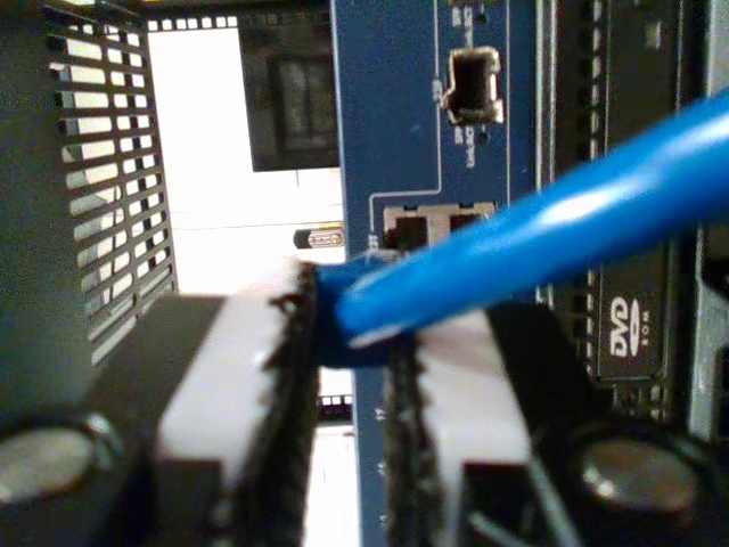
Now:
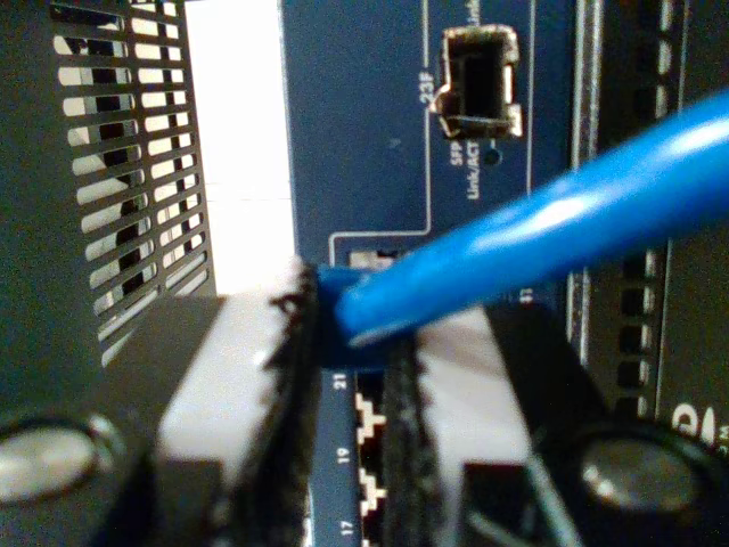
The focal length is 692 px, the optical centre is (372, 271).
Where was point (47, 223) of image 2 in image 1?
[46, 231]
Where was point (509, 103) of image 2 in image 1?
[494, 99]
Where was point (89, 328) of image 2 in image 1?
[80, 329]
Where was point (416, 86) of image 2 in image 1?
[430, 89]
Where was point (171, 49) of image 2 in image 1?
[134, 76]
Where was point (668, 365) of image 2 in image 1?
[606, 273]
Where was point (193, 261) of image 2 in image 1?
[161, 273]
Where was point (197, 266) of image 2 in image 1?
[164, 278]
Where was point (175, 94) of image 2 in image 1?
[139, 118]
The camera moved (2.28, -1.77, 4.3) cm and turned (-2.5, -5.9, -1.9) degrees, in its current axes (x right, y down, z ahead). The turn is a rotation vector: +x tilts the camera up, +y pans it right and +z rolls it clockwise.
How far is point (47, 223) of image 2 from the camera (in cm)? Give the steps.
In image 1: (46, 231)
Lens distortion: small
With the camera's turn undone = (46, 231) rotated by (2.5, 5.9, 1.9) degrees = (130, 194)
Parallax in x = 130 − 47 = 83 px
Pixels from centre = 130 − 372 = -242 px
Depth = (focal length × move right − pixels from centre × move ahead) ÷ parallax = (692 × 2.28 − (-242) × 4.3) ÷ 83 = (1577.76 − (-1040.6)) ÷ 83 = 2618.36 ÷ 83 = 31.5 cm
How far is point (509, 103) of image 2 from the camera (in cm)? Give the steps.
In image 1: (494, 99)
Lens distortion: small
With the camera's turn undone = (494, 99) rotated by (2.5, 5.9, 1.9) degrees = (577, 67)
Parallax in x = 577 − 509 = 68 px
Pixels from centre = 577 − 372 = 205 px
Depth = (focal length × move right − pixels from centre × move ahead) ÷ parallax = (692 × 2.28 − 205 × 4.3) ÷ 68 = (1577.76 − 881.5) ÷ 68 = 696.26 ÷ 68 = 10.2 cm
